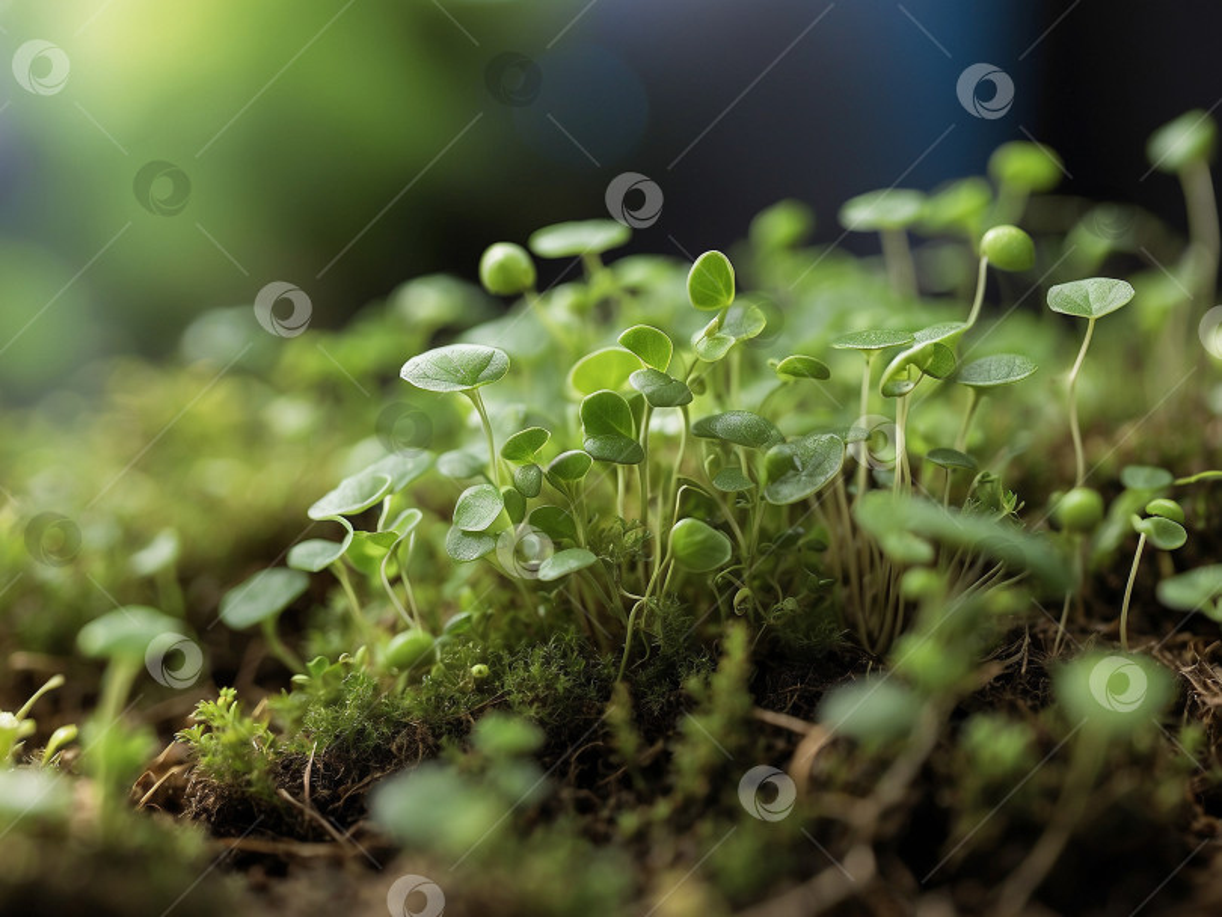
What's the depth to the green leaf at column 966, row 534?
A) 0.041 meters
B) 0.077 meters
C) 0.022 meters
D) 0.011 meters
B)
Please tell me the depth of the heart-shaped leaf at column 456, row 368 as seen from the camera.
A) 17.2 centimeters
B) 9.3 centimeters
B)
